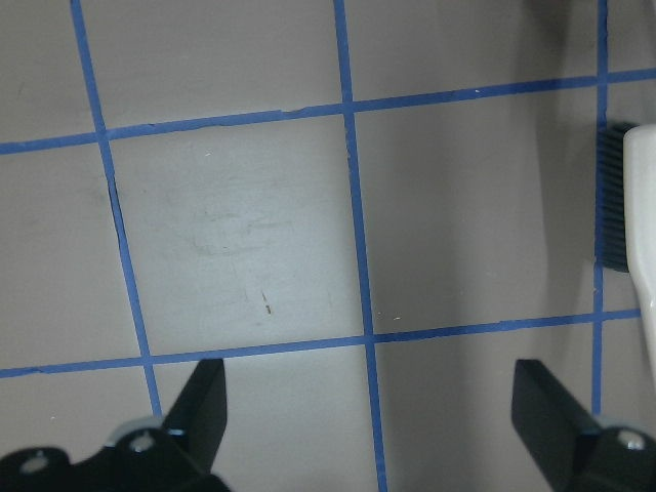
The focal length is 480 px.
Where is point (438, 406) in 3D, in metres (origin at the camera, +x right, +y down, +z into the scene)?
(0.111, 0.175, 0.522)

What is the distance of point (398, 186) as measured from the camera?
0.47m

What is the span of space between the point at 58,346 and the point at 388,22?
0.47 metres

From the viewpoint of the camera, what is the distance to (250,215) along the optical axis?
479 mm

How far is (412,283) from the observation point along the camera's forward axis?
19.41 inches

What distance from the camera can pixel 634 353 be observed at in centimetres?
50.8

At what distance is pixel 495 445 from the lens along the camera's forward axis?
53.1 centimetres

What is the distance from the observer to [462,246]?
1.591 ft

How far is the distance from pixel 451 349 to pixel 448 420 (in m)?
0.08

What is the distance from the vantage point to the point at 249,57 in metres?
0.45

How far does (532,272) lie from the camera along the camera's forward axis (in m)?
0.49

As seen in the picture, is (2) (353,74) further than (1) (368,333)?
No

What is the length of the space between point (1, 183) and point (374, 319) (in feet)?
1.30

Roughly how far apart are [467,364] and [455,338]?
0.107 ft

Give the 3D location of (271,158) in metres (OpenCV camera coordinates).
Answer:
(-0.063, -0.085, 0.467)

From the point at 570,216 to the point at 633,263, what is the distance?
0.239 ft

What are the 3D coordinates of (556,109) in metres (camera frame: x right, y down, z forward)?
(0.210, -0.130, 0.457)

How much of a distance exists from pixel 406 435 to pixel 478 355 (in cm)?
12.0

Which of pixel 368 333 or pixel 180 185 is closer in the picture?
pixel 180 185

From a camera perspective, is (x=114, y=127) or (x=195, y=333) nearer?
(x=114, y=127)

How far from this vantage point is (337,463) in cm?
53.7
